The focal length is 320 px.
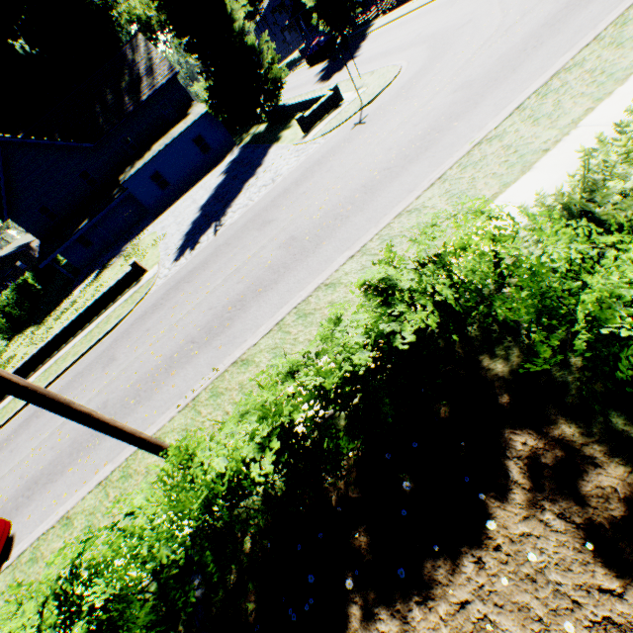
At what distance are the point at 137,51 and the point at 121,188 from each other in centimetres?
1424

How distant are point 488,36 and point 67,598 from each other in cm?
1941

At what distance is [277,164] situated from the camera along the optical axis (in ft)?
56.1

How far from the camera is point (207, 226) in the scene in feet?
55.2

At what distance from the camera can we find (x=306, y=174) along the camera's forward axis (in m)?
13.6

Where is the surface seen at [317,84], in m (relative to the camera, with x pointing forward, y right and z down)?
(26.41, 0.12, -19.35)

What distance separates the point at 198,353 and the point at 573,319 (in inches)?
329

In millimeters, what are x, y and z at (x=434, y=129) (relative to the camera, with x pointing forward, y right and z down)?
(9844, 3676, -5829)

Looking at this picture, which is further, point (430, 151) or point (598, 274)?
point (430, 151)

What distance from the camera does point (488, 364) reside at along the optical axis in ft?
14.6

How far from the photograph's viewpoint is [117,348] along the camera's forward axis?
41.8 feet

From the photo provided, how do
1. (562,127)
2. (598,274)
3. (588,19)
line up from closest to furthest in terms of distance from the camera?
(598,274), (562,127), (588,19)

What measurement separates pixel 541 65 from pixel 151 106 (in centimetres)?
3289

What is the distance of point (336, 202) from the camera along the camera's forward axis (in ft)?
33.8

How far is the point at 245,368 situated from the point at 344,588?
4.47 metres

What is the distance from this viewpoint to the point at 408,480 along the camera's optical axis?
403 centimetres

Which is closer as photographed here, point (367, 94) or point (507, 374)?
point (507, 374)

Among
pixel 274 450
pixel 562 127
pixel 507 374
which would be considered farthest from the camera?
pixel 562 127

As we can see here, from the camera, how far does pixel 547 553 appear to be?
302 centimetres

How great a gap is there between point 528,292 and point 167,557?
4.69 m

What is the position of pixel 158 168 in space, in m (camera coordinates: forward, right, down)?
(28.02, -13.96, -13.09)

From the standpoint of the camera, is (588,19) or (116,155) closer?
(588,19)

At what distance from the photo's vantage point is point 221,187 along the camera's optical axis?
21.4 meters
